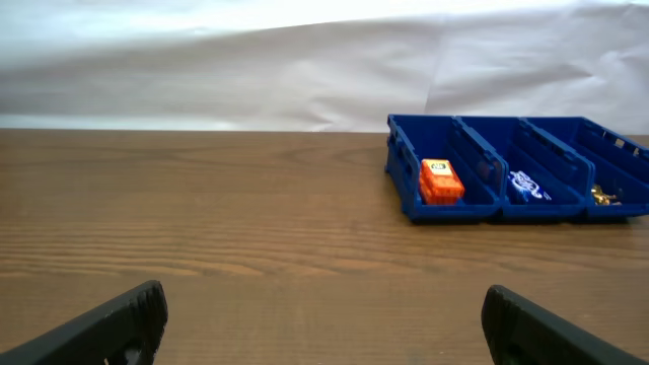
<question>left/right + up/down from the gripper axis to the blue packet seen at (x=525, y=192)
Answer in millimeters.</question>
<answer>231 mm right, 110 mm down</answer>
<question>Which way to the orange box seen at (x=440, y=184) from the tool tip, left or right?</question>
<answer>Right</answer>
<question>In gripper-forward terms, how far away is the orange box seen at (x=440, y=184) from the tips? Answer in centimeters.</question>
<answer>Roughly 28 cm</answer>
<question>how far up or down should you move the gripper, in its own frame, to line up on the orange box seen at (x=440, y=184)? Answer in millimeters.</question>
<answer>100 mm down</answer>
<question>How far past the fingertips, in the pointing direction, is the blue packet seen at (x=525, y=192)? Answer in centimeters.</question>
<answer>Roughly 29 cm</answer>
